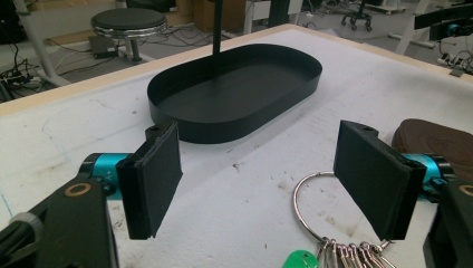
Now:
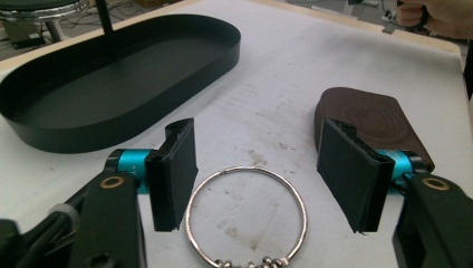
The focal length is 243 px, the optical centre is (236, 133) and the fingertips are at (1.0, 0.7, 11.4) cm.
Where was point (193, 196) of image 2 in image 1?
[297, 189]
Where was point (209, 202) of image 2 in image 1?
[308, 195]
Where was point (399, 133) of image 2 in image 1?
out of view
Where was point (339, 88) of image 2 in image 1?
[417, 120]
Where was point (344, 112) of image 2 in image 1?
[423, 140]
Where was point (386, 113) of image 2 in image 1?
[466, 146]
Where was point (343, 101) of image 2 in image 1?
[421, 131]
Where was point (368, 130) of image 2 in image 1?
[449, 157]
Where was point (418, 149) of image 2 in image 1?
out of view
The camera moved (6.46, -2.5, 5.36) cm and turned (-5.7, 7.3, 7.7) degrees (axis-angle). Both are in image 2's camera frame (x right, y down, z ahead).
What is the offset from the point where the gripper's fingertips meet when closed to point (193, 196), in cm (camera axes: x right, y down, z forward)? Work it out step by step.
Match in image 1: (297, 189)
Lens distortion: small
Corrected for the turn = (297, 189) rotated by (5.7, -7.3, -7.7) degrees = (269, 157)
Shift in x = 269 − 193 = 76 px
Pixels from centre = 269 − 236 = 33 px
Depth = (focal length × move right − pixels from centre × move ahead) / shift = (243 × 6.46 − 33 × 5.36) / 76 = (1569.78 − 176.88) / 76 = 1392.9 / 76 = 18.3 cm
Right of the camera = (x − centre x) × depth / focal length = (193 − 236) × 18.3 / 243 = -3.2 cm
Down from the camera = (y − centre y) × depth / focal length = (196 − 133) × 18.3 / 243 = 4.7 cm
From the fingertips = (right, down, depth) − fingertips = (-3.2, 4.7, 18.3) − (1.0, 0.7, 11.4) = (-4.2, 4.0, 6.9) cm
Between the fingers? no
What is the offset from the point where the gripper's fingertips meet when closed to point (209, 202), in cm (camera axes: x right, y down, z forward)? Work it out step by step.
Match in image 1: (308, 195)
Lens distortion: small
Corrected for the turn = (308, 195) rotated by (5.7, -7.3, -7.7) degrees = (280, 161)
Shift in x = 280 − 209 = 71 px
Pixels from centre = 280 − 236 = 44 px
Depth = (focal length × move right − pixels from centre × move ahead) / shift = (243 × 6.46 − 44 × 5.36) / 71 = (1569.78 − 235.84) / 71 = 1333.94 / 71 = 18.8 cm
Right of the camera = (x − centre x) × depth / focal length = (209 − 236) × 18.8 / 243 = -2.1 cm
Down from the camera = (y − centre y) × depth / focal length = (202 − 133) × 18.8 / 243 = 5.3 cm
From the fingertips = (right, down, depth) − fingertips = (-2.1, 5.3, 18.8) − (1.0, 0.7, 11.4) = (-3.1, 4.6, 7.4) cm
Between the fingers? no
